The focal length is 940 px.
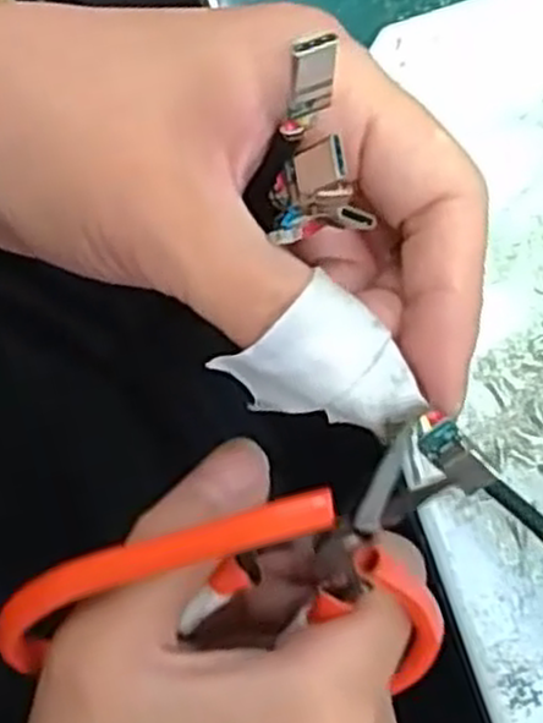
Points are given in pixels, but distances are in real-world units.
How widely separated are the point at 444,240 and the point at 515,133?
9.6 centimetres

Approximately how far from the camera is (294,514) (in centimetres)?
17.1

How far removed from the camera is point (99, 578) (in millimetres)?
175

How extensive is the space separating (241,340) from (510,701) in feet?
0.399

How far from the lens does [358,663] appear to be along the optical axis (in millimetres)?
184

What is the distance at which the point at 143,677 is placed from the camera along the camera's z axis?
178 millimetres

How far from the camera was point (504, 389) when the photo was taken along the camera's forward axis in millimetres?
235

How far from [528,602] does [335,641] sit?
0.065 metres

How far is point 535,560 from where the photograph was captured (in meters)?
0.229

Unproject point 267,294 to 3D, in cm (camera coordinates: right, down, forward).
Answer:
(-0.1, -1.1, 15.8)

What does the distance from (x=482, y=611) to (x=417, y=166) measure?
0.116m

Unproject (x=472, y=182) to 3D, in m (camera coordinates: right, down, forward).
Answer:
(0.036, -0.032, 0.168)

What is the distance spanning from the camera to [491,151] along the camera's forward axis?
248 mm

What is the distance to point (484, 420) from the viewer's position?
0.234 meters

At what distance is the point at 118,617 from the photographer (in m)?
0.178

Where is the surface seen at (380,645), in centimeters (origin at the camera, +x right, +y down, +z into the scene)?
(2.2, 5.7, 18.8)
